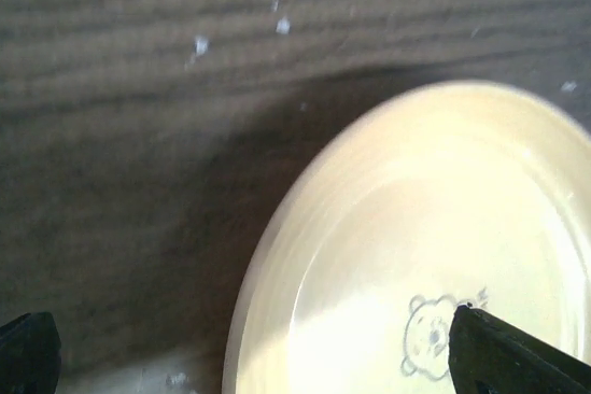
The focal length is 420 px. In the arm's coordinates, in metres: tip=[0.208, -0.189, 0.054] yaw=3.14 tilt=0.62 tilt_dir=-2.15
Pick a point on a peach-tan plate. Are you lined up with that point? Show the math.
Peach-tan plate: at (448, 200)
Going straight down, the gripper lands at: (201, 298)
Gap right in the image ≈ 0.098 m
Gap up in the image ≈ 0.032 m
Image right, in the arm's axes = (cos(yaw), sin(yaw)) = (cos(3.14), sin(3.14)) = (-1.000, 0.002)
Image up, in the arm's axes = (-sin(yaw), cos(yaw)) = (-0.002, -1.000)
Move = gap right × image right + gap up × image up = 0.098 × (-1.000, 0.002) + 0.032 × (-0.002, -1.000) = (-0.098, -0.032) m
Target = tip + move = (0.208, -0.189) + (-0.098, -0.032) = (0.110, -0.221) m
Length of the move = √((-0.098)² + (-0.032)²) = 0.103 m
Lined up (within 0.02 m)? 0.103 ≥ 0.02, so no
